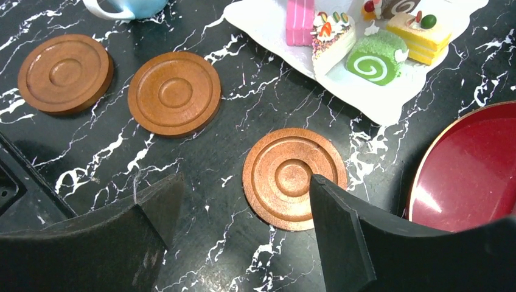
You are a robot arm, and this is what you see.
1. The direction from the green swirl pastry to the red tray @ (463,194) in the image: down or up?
down
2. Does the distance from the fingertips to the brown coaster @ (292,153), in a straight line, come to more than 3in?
Yes.
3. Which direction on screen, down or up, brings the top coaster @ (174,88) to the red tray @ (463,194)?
down
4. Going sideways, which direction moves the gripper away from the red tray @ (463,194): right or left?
left
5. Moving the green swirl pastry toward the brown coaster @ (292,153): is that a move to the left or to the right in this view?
left
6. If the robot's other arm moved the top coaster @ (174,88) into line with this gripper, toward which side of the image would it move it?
right
